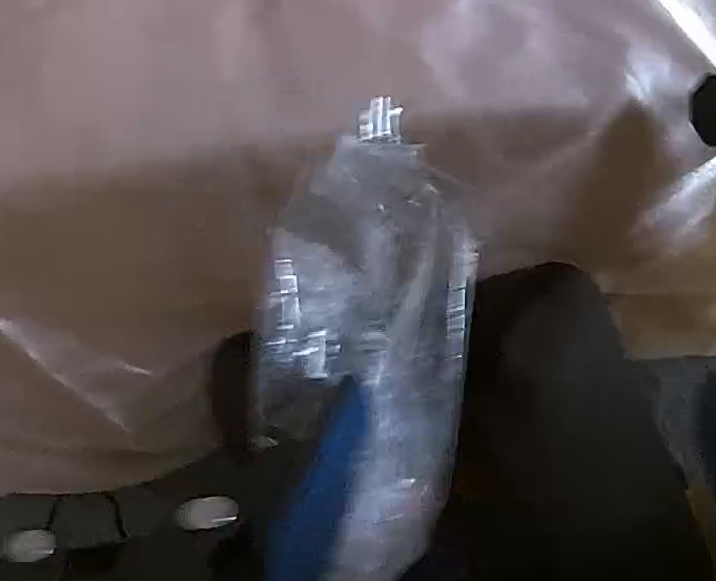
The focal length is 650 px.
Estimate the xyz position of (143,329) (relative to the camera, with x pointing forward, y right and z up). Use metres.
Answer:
(0.222, -0.077, -0.015)

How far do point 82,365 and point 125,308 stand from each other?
0.052 meters

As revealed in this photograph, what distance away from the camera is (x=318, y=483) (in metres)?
0.092

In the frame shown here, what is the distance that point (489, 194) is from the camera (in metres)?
0.178

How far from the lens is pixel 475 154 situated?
0.539ft

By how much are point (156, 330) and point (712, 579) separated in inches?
10.21

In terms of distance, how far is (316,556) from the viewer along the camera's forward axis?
0.086 metres

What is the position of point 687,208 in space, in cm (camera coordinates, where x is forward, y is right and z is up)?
(23.0, 12.9, 3.1)

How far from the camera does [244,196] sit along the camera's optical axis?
6.36 inches

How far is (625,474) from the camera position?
0.876 ft

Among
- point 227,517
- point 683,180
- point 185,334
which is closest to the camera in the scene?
point 227,517

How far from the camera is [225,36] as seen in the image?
162 millimetres

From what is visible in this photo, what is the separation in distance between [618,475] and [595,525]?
2.6cm

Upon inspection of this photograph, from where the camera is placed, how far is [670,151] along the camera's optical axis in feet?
0.574

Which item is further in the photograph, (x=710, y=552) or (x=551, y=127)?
(x=710, y=552)

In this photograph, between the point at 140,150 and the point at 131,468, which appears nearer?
the point at 140,150

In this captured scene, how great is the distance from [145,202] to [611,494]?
0.225 m

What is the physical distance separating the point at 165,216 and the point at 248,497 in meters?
0.093

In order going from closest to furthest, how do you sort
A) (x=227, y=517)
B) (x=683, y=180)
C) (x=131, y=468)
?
(x=227, y=517)
(x=683, y=180)
(x=131, y=468)

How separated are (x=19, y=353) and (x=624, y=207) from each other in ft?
0.721

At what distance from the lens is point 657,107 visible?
162mm

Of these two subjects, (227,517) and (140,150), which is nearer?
(227,517)

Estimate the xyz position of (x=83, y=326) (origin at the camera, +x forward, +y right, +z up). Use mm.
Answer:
(210, -96, -14)
